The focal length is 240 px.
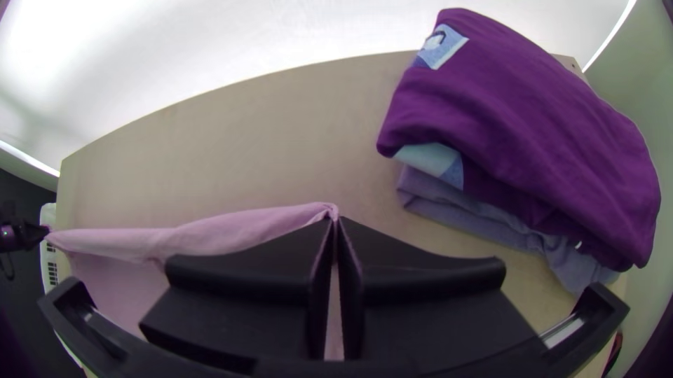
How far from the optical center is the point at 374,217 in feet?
0.637

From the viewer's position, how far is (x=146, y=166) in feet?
0.824

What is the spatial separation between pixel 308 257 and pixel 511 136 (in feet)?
0.469

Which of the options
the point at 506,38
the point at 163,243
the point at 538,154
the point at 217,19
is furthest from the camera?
the point at 217,19

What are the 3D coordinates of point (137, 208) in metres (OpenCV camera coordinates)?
(-0.267, 0.065, 0.234)

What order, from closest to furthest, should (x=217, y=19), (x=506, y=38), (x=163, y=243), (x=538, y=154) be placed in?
(x=538, y=154) < (x=506, y=38) < (x=163, y=243) < (x=217, y=19)

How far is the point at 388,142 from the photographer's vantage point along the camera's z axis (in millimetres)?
158

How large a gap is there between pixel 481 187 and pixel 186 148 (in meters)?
0.300

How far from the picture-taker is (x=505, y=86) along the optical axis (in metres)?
0.136

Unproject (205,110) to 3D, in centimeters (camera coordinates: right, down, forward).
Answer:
(-16.1, -6.1, 25.9)

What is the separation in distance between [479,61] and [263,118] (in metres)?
0.207

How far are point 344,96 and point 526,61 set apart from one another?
17.8 cm

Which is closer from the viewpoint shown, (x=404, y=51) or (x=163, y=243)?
(x=163, y=243)

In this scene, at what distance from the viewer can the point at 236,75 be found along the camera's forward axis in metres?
0.276

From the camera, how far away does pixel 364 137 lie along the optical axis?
0.217 m

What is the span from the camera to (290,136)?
0.228m

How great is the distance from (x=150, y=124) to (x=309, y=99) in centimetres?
25.0

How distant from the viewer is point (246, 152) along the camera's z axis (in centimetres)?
23.1

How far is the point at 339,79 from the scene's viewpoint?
240mm

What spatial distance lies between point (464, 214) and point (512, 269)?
7.8 cm

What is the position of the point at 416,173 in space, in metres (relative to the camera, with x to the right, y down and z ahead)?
(0.061, 0.010, 0.181)

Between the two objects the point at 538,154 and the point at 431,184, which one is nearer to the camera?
the point at 538,154

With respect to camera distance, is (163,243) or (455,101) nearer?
(455,101)
